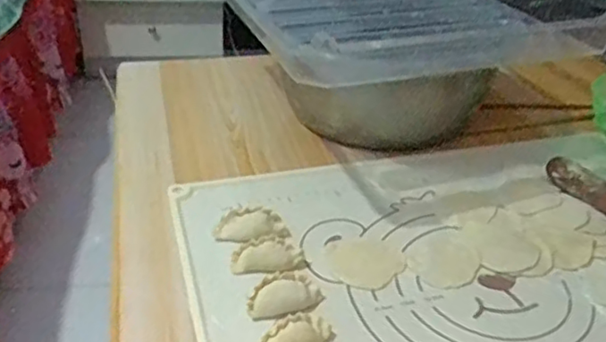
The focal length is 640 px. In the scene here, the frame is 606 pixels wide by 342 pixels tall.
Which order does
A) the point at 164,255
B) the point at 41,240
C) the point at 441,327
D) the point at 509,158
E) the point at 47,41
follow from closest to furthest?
the point at 441,327 < the point at 164,255 < the point at 509,158 < the point at 41,240 < the point at 47,41

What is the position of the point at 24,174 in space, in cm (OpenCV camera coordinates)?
(-56.3, 0.6, 129.1)

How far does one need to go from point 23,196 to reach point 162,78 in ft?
2.05

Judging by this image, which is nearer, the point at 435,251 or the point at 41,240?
the point at 435,251

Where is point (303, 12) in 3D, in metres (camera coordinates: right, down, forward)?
(0.001, -0.204, 0.824)

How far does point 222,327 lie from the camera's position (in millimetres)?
469

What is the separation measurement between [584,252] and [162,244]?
0.36 metres

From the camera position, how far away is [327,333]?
1.506ft

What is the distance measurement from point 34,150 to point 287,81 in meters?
0.75

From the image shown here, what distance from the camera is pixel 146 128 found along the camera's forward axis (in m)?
0.73

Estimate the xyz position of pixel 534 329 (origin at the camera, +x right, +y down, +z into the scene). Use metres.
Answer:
(0.173, 0.118, 0.475)

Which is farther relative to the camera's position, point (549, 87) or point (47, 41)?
point (47, 41)

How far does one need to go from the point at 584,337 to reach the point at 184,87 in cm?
55.8

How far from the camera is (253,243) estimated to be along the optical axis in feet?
1.74

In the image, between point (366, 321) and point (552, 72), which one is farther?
point (552, 72)

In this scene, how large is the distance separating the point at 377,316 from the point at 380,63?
0.983 ft

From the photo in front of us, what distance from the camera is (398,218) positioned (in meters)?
0.60

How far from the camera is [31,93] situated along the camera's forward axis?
1.39 meters

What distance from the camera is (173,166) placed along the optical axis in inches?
26.87

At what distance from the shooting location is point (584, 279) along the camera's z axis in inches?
20.65

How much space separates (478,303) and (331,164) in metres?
0.24

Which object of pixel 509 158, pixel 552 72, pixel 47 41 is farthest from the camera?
pixel 47 41

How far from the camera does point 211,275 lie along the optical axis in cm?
51.7
